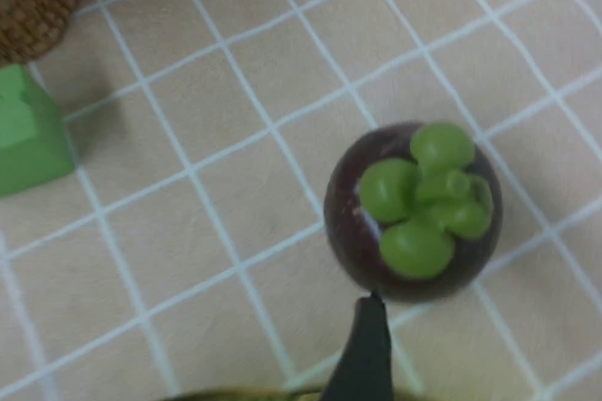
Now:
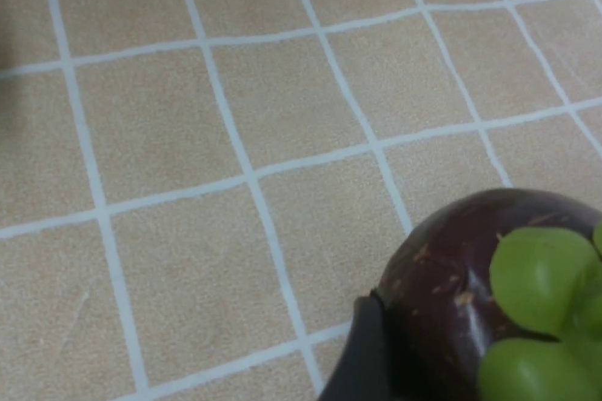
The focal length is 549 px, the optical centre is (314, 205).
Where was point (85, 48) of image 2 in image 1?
[150, 68]
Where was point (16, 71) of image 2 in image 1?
[114, 95]
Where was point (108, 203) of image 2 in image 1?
[191, 164]
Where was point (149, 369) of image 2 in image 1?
[239, 251]
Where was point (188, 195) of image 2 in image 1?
[236, 148]
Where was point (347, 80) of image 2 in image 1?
[324, 43]
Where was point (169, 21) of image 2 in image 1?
[196, 34]
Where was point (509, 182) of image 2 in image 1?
[449, 86]
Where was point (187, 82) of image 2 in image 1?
[218, 74]
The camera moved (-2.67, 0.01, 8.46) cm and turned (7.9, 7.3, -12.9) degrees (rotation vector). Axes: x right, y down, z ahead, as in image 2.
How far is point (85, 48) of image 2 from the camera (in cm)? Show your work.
In image 1: (150, 68)
Lens distortion: small
Corrected for the turn = (150, 68) rotated by (-7.9, -7.3, 12.9) degrees = (105, 100)
Shift in y = 100 − 48 = 52 px
Pixels from centre = 100 − 205 = -105 px
Depth = (focal length × move down − pixels from centre × move ahead) / shift = (549 × 0.01 − (-105) × 8.46) / 52 = (5.49 − (-888.3)) / 52 = 893.79 / 52 = 17.2 cm
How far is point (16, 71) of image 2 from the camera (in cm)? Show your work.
In image 1: (114, 95)
Lens distortion: small
Corrected for the turn = (114, 95) rotated by (-7.9, -7.3, 12.9) degrees = (60, 117)
Shift in y = 117 − 71 = 46 px
Pixels from centre = 117 − 205 = -88 px
Depth = (focal length × move down − pixels from centre × move ahead) / shift = (549 × 0.01 − (-88) × 8.46) / 46 = (5.49 − (-744.48)) / 46 = 749.97 / 46 = 16.3 cm
